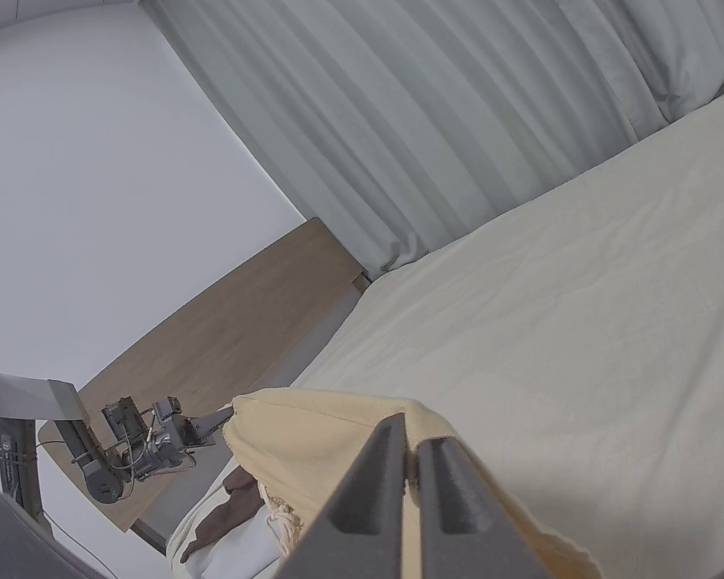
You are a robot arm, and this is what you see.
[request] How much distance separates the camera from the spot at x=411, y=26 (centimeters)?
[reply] 82.1 cm
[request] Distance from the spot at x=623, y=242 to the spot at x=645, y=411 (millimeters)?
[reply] 353 mm
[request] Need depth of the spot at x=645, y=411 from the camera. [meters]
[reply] 0.206 m
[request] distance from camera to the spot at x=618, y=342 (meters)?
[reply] 0.295 m
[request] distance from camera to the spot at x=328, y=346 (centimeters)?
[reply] 119.7 cm
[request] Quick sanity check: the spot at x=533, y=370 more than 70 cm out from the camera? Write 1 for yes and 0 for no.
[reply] 0
